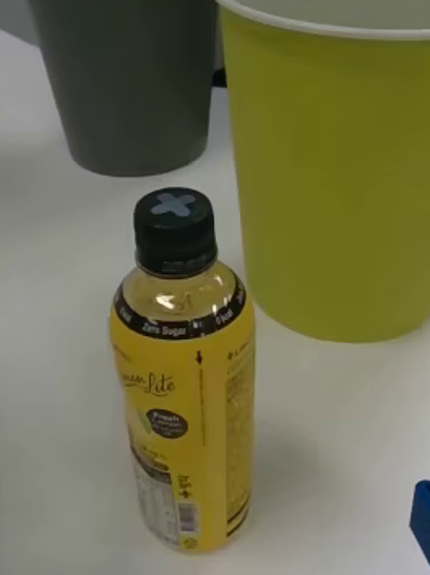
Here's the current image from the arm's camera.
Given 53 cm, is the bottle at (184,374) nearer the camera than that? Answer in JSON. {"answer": true}
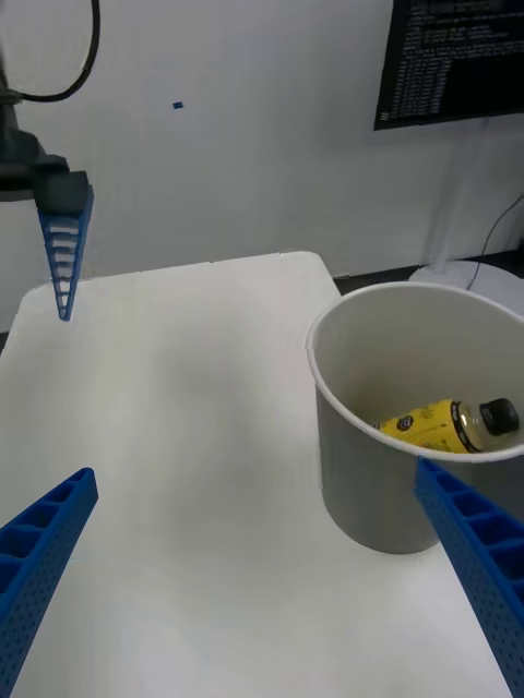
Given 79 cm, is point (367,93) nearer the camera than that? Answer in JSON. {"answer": false}
